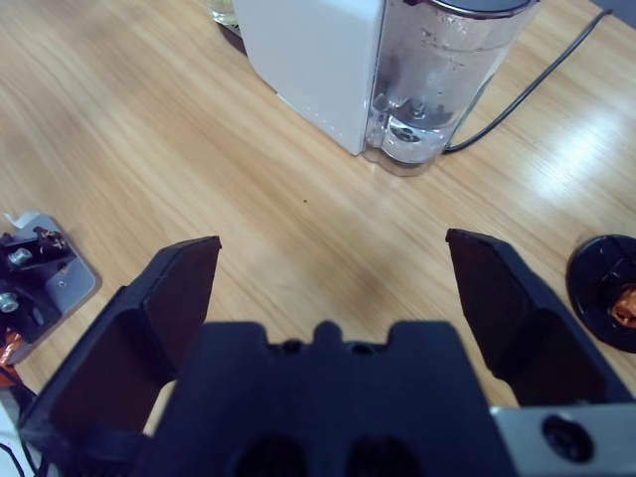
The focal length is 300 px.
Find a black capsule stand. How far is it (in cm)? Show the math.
Pixel: (604, 292)
Edges: (600, 236), (600, 340)
Size in pixels = 340 − 236 = 104 px
Actual size ≈ 9.9 cm
Depth = focal length × actual size / size in pixels = 300 × 9.9 / 104 = 28.6 cm
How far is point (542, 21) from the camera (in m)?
0.38
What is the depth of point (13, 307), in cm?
24.4
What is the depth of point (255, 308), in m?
0.27
